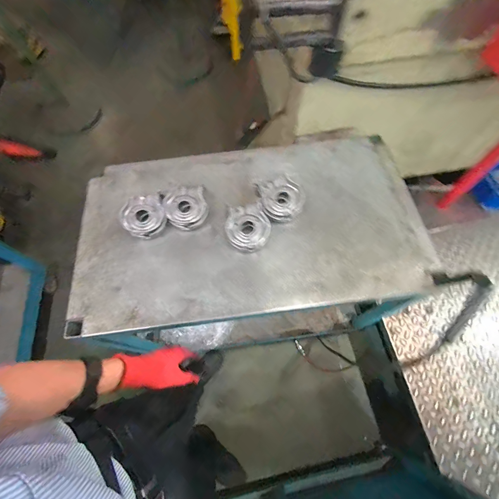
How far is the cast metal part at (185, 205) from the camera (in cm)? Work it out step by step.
Edge pixels: (162, 206), (208, 206)
Physical size ≈ 12.2 cm
Size in the image = 208 − 162 = 46 px
Focal length ≈ 260 px
Distance from the camera = focal length × physical size ÷ size in the image = 260 × 12.2 ÷ 46 = 69.0 cm
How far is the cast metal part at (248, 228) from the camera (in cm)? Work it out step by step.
Edge pixels: (248, 204), (248, 252)
Physical size ≈ 11.9 cm
Size in the image = 252 − 204 = 48 px
Distance from the camera = focal length × physical size ÷ size in the image = 260 × 11.9 ÷ 48 = 64.5 cm
